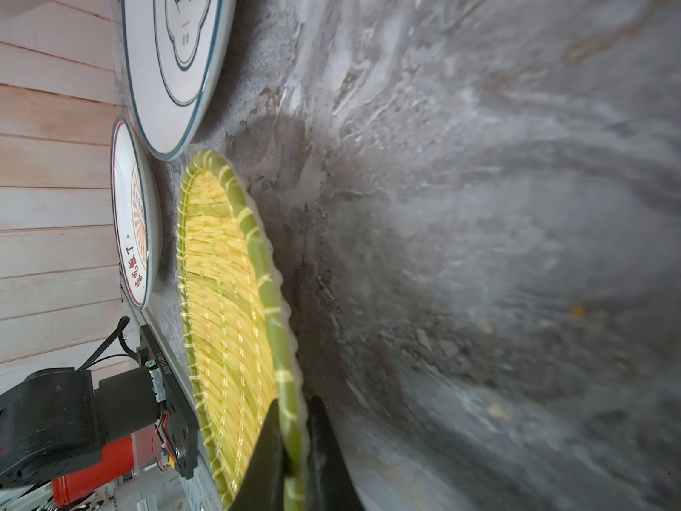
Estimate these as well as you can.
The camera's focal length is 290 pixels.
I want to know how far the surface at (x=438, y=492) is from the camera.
3.7 inches
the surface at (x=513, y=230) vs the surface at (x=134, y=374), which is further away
the surface at (x=134, y=374)
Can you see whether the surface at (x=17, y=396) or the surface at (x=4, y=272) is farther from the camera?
the surface at (x=4, y=272)
